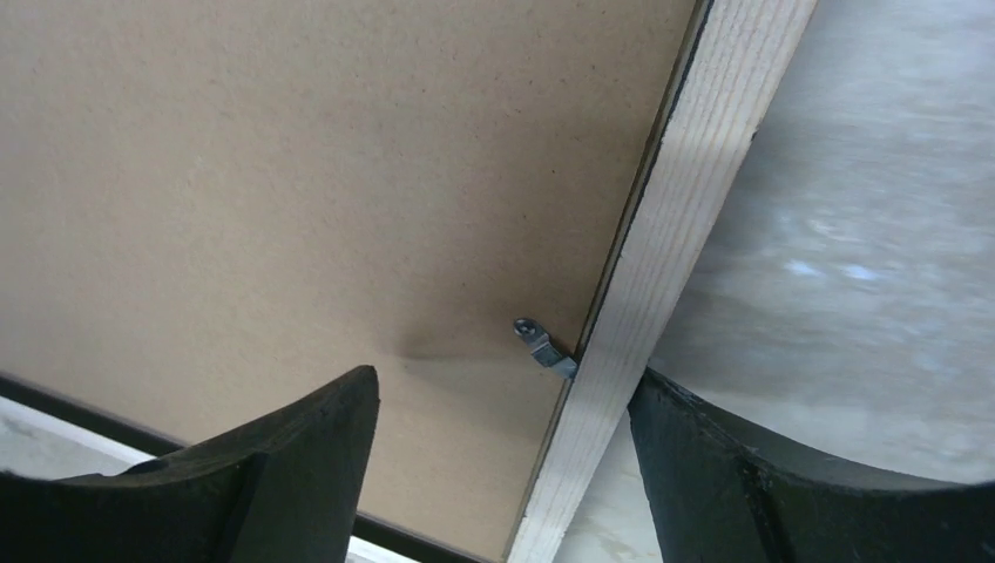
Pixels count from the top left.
sideways move to the small metal clip (millimeters)	8 to the right
the brown backing board at 316,181 left/right of gripper	left
fingers to the brown backing board at 316,181 forward along the gripper's axis (millimeters)	36
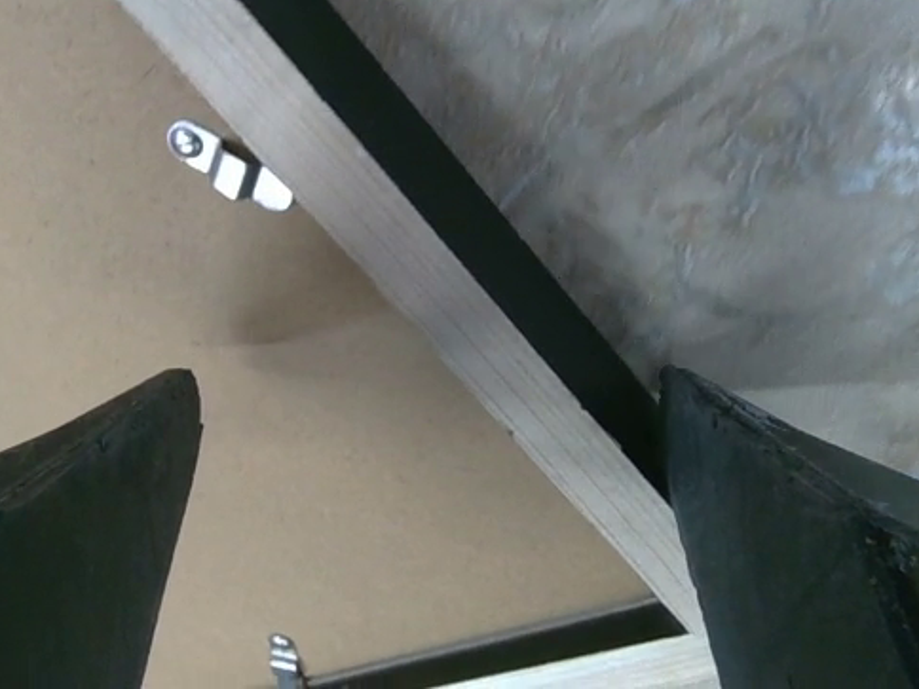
sideways move to the metal clip at 240,177 (millimeters)	33 to the left
fingers to the metal clip at 240,177 forward along the gripper's axis (millimeters)	28
